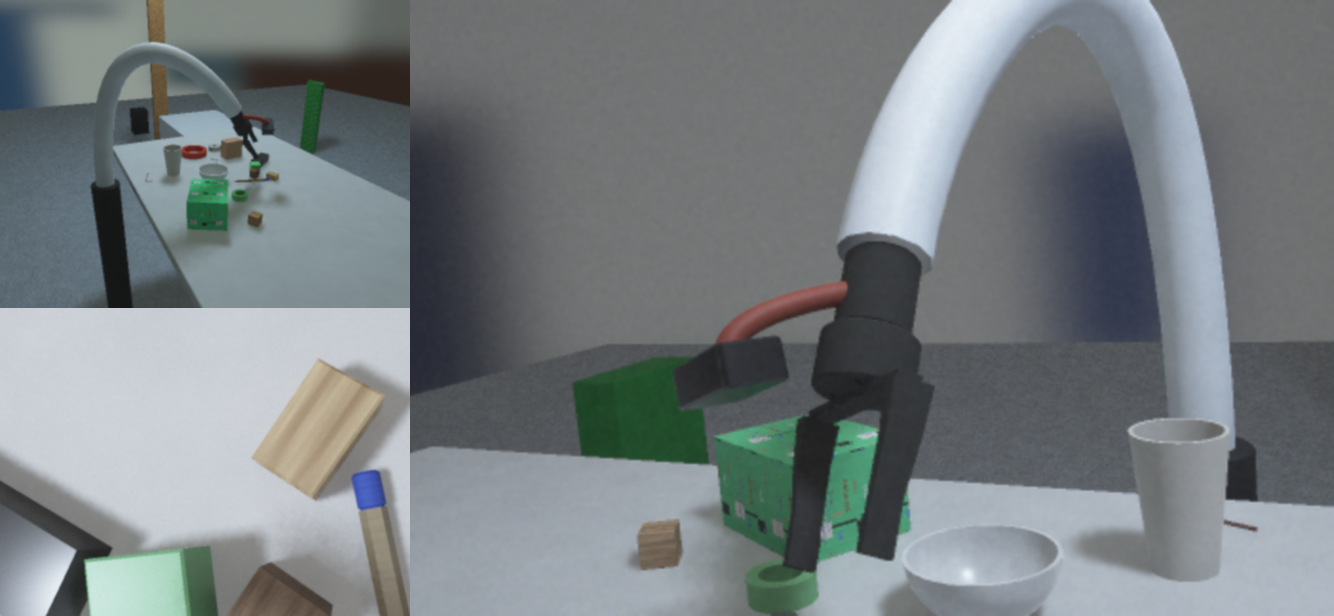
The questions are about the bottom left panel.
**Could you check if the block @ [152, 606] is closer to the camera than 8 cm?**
No.

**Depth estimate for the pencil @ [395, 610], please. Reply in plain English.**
That's 15.3 cm.

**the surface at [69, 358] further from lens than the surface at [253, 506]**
Yes.

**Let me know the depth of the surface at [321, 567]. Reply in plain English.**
It's roughly 16.9 cm from the lens.

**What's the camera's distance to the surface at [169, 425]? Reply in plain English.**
About 19.1 cm.

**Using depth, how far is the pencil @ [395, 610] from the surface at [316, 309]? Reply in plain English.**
It comes to 10.6 cm.

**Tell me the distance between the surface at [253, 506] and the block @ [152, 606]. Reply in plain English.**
About 5.4 cm, straight-line.

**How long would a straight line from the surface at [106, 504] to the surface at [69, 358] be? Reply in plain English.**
I'd say 6.4 cm.

